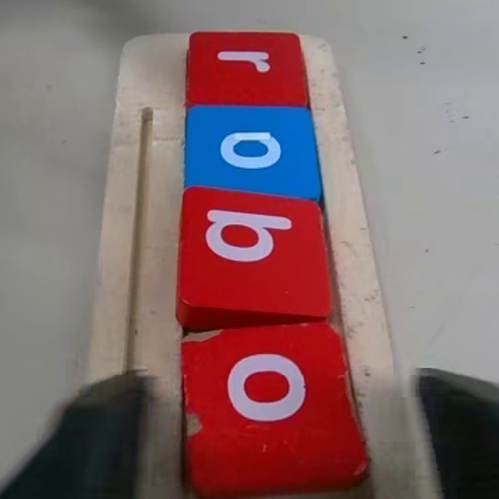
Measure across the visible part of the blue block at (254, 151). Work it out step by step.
True size: about 3.1 cm
Edges: (185, 149), (316, 154)
Apparent size = sqrt((316 - 185)^2 + (154 - 149)^2) = 131 px
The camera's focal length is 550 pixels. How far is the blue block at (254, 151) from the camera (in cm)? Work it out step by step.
Distance from the camera = focal length * true size / apparent size = 550 * 3.1 / 131 = 13.0 cm
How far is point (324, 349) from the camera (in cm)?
10.2
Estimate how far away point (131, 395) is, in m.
0.093
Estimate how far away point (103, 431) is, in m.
0.083
